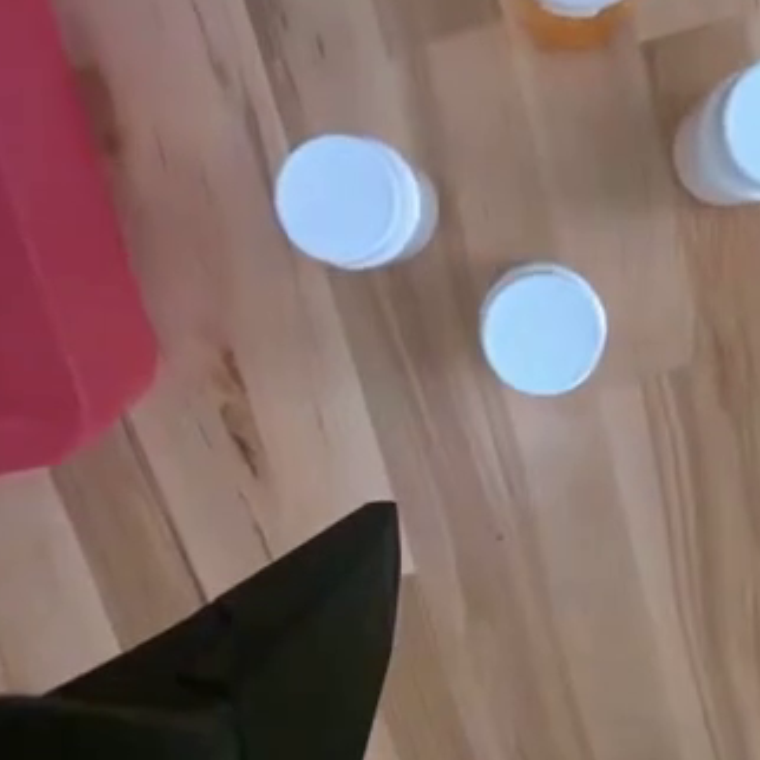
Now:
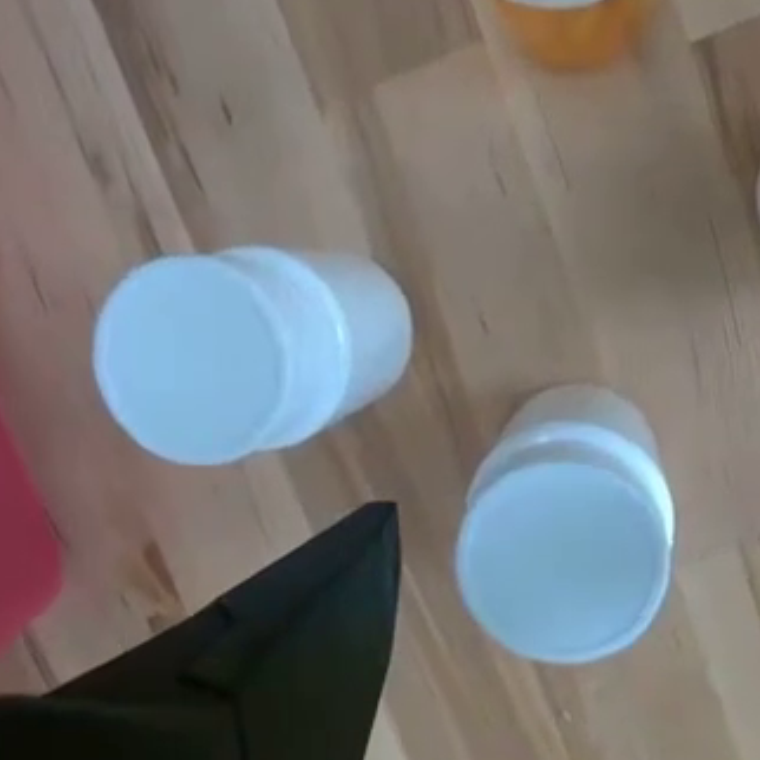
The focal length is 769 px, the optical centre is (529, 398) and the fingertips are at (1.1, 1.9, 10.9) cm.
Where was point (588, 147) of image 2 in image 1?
[567, 101]
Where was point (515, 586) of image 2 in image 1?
[518, 343]
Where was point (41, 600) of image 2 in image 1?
[138, 392]
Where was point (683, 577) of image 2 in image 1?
[603, 396]
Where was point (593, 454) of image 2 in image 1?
[568, 278]
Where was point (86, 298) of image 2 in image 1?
[198, 161]
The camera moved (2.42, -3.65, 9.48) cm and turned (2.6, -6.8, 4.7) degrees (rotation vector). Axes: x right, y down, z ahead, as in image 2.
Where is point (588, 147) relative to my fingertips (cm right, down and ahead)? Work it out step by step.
Same point in image 1: (567, 101)
Lens distortion: small
Corrected for the turn = (567, 101) rotated by (-2.6, 6.8, -4.7) degrees = (635, 132)
Parallax in x = 635 − 588 = 47 px
Pixels from centre = 635 − 529 = 106 px
Depth = (focal length × move right − pixels from centre × move ahead) / parallax = (769 × 2.42 − 106 × 9.48) / 47 = (1860.98 − 1004.88) / 47 = 856.1 / 47 = 18.2 cm
Right of the camera = (x − centre x) × depth / focal length = (588 − 529) × 18.2 / 769 = 1.4 cm
Down from the camera = (y − centre y) × depth / focal length = (147 − 398) × 18.2 / 769 = -5.9 cm
From the fingertips = (right, down, depth) − fingertips = (1.4, -5.9, 18.2) − (1.1, 1.9, 10.9) = (0.3, -7.8, 7.3) cm
Would the fingertips close on that exact spot? no
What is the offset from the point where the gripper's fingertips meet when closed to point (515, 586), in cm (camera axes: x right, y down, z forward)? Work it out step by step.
Same point in image 1: (518, 343)
Lens distortion: small
Corrected for the turn = (518, 343) rotated by (-2.6, 6.8, -4.7) degrees = (606, 375)
Parallax in y = 375 − 586 = -211 px
Pixels from centre = 375 − 398 = -23 px
Depth = (focal length × move down − pixels from centre × move ahead) / parallax = (769 × (-3.65) − (-23) × 9.48) / (-211) = (-2806.85 − (-218.04)) / (-211) = -2588.81 / (-211) = 12.3 cm
Right of the camera = (x − centre x) × depth / focal length = (515 − 529) × 12.3 / 769 = -0.2 cm
Down from the camera = (y − centre y) × depth / focal length = (586 − 398) × 12.3 / 769 = 3.0 cm
From the fingertips = (right, down, depth) − fingertips = (-0.2, 3.0, 12.3) − (1.1, 1.9, 10.9) = (-1.3, 1.1, 1.4) cm
Would the fingertips close on that exact spot? maybe
